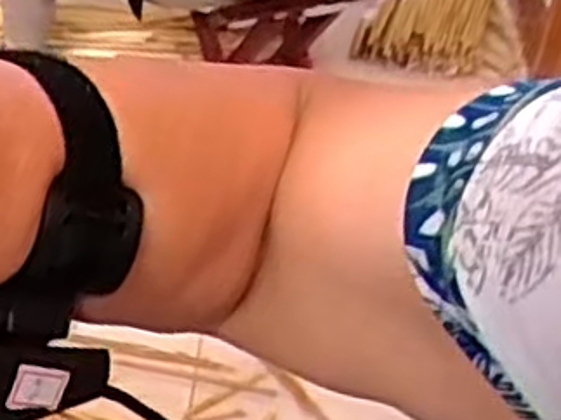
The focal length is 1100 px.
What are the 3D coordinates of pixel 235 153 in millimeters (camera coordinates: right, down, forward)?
(-15, -17, 342)

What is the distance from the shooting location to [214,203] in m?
0.339

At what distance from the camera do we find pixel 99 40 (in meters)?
2.086

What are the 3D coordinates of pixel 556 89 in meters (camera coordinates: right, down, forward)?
(0.071, -0.032, 0.311)

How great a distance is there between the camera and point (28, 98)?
289 millimetres

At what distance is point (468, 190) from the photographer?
30.1 cm

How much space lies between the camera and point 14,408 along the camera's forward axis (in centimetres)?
31.7

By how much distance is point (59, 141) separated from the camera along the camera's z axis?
0.959 ft

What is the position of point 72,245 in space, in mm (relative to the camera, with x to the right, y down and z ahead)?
(-58, 10, 303)

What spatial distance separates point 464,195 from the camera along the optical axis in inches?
11.87

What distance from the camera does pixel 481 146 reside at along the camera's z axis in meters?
0.304

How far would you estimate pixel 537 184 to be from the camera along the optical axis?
0.945 feet
